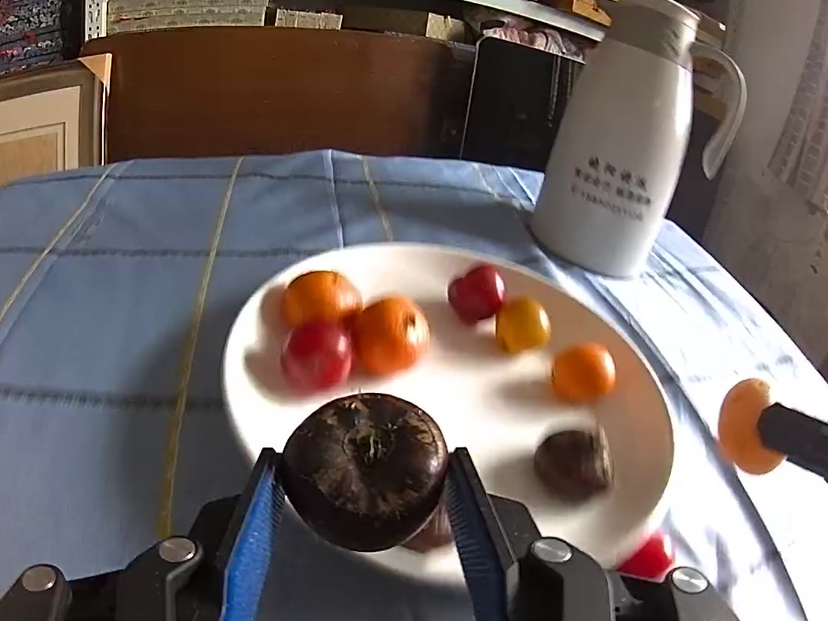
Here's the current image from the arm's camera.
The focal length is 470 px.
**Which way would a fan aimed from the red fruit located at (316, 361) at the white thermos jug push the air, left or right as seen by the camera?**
right

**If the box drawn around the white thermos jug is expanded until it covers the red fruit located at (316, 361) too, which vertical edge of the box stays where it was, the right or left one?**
right

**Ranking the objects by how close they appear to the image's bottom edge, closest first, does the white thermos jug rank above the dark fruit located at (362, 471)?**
no

